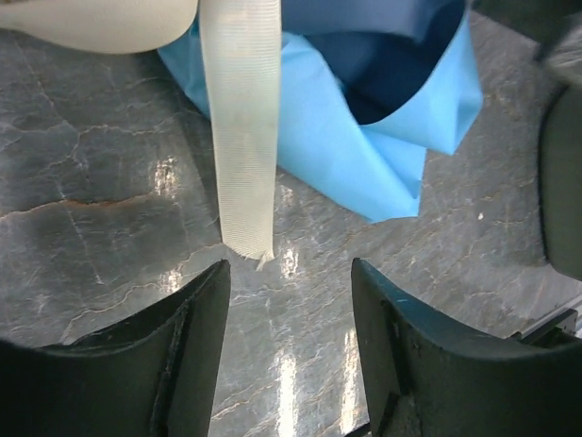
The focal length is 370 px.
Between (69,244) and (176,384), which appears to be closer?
(176,384)

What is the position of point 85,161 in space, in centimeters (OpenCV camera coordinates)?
(-7.7, -2.1, 13.7)

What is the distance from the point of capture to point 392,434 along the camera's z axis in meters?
0.089

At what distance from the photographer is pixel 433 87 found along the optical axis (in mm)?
126

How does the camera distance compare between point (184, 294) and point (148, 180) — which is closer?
point (184, 294)

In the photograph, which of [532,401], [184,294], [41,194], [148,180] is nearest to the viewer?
[532,401]

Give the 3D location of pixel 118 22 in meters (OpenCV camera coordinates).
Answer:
(-0.043, -0.049, 0.093)

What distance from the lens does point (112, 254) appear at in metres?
0.149

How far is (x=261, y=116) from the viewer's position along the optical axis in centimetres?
13.8

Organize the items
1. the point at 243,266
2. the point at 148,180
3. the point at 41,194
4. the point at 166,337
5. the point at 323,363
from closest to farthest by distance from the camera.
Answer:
the point at 166,337 < the point at 41,194 < the point at 148,180 < the point at 243,266 < the point at 323,363

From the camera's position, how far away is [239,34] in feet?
0.373

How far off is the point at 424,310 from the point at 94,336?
7.7cm

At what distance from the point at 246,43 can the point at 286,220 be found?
3.94 inches

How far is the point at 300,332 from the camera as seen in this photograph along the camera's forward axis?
218 mm

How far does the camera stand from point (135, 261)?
0.508 ft

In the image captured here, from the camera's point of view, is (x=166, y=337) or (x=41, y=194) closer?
(x=166, y=337)

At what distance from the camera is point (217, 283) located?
0.124m

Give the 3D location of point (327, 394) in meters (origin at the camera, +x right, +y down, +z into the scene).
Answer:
(0.025, 0.117, 0.243)

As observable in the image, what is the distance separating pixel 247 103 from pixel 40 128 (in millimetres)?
72

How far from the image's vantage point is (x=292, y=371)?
8.69 inches

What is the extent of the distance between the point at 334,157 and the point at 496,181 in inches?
9.38

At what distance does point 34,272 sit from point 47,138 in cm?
4.9

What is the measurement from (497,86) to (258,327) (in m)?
0.273
